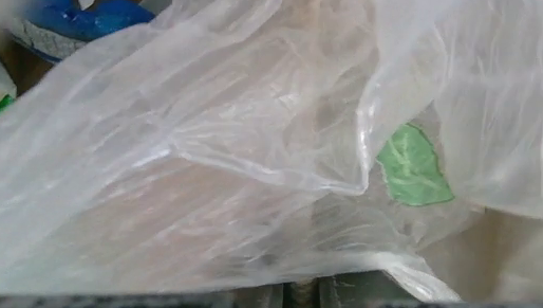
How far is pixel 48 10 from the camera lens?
0.957 ft

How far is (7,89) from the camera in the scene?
0.34 m

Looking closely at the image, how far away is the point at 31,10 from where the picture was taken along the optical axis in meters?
0.29

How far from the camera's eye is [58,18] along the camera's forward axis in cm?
29.5

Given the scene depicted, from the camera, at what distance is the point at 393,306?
0.109 feet

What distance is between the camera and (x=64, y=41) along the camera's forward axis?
11.98 inches

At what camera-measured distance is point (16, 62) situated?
1.164 feet

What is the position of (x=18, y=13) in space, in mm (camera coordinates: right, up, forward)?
(-159, 89, 301)

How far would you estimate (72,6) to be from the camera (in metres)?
0.30

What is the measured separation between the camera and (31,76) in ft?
1.19
